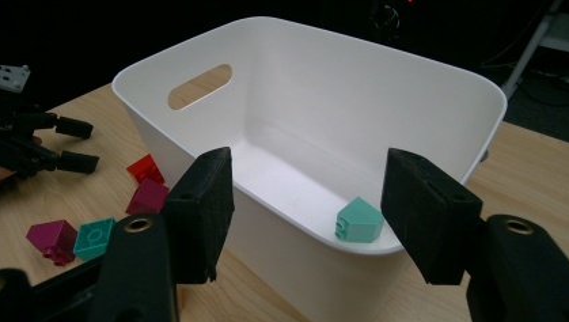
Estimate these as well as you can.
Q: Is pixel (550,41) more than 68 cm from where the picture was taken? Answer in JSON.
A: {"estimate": true}
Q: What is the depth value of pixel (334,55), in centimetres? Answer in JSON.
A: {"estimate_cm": 28.4}
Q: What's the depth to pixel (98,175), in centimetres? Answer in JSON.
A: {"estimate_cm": 37.1}
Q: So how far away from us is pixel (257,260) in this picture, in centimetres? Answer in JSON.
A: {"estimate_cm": 22.1}
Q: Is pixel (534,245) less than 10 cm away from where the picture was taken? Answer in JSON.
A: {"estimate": true}
